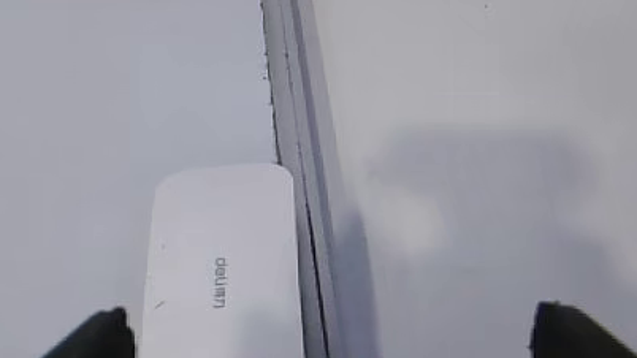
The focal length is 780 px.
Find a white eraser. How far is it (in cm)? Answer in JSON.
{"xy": [221, 312], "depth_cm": 29.8}
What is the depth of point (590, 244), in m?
0.352
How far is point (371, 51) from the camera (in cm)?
43.0
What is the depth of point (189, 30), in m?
0.439
